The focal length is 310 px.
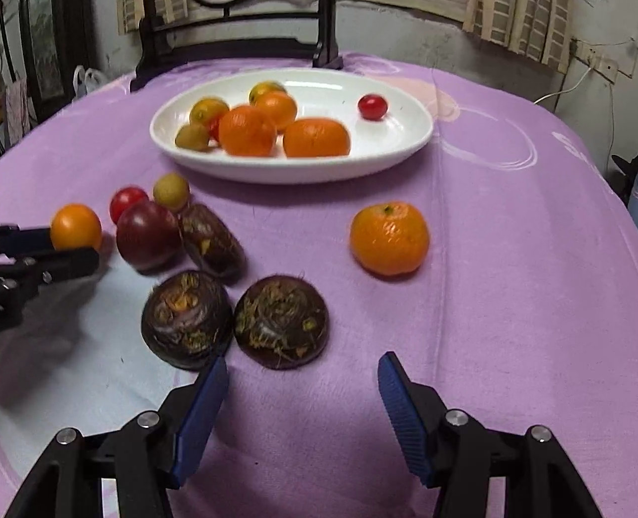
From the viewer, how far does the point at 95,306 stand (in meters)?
0.140

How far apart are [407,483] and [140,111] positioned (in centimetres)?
45.1

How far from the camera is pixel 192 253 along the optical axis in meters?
0.141

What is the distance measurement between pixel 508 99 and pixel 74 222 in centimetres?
57.4

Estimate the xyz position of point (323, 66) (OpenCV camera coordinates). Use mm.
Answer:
(10, -277, 380)

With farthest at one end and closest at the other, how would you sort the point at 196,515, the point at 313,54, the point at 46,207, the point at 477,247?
the point at 313,54 → the point at 46,207 → the point at 477,247 → the point at 196,515

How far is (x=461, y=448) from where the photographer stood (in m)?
0.060

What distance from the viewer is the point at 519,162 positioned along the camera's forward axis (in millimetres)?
248

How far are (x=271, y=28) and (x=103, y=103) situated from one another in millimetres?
783

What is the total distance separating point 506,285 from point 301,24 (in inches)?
42.91

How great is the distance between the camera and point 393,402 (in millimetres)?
96

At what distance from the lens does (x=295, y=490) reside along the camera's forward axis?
9.1cm

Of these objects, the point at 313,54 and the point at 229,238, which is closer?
the point at 229,238

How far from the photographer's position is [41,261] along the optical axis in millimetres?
106

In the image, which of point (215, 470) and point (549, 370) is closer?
point (215, 470)

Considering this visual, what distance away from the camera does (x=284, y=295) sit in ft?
0.421

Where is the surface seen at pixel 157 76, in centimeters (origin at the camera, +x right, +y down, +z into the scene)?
(-30.5, -36.2, 45.8)

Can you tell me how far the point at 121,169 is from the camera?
0.749 feet

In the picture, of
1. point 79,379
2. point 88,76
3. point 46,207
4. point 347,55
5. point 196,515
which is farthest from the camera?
point 88,76

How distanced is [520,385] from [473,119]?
0.996 ft

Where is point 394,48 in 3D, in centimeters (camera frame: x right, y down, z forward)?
(25.8, -70.4, 82.4)

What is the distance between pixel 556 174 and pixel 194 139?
0.347 m

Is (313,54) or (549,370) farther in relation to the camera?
(313,54)
